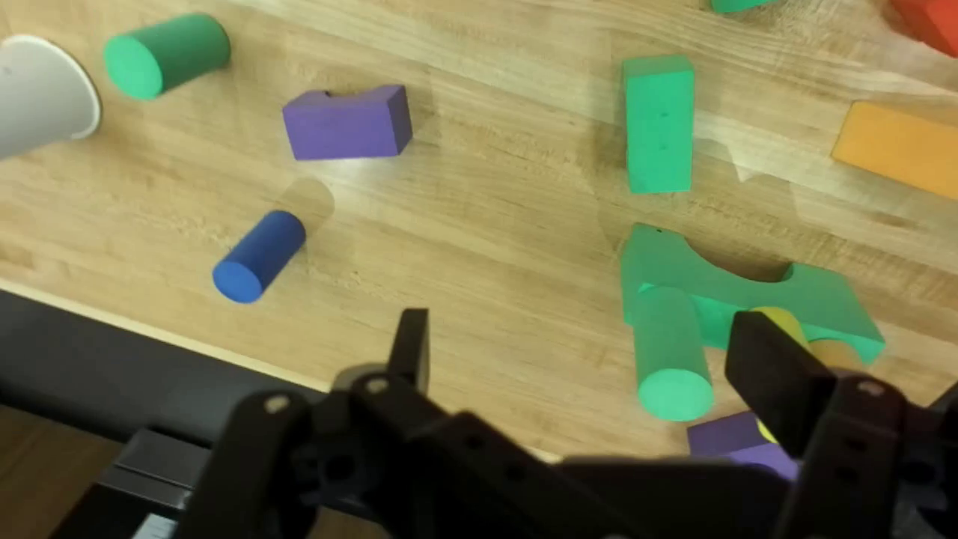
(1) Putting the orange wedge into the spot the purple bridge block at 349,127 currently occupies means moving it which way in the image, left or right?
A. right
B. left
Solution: B
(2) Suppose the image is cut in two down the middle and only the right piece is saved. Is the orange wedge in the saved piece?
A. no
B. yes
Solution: B
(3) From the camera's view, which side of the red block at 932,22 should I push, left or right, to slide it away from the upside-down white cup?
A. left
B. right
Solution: A
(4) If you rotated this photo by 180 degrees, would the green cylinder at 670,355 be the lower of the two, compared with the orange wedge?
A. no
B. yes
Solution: A
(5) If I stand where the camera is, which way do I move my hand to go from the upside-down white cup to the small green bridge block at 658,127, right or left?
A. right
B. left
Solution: A
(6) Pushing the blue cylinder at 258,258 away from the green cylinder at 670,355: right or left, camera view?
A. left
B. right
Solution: A
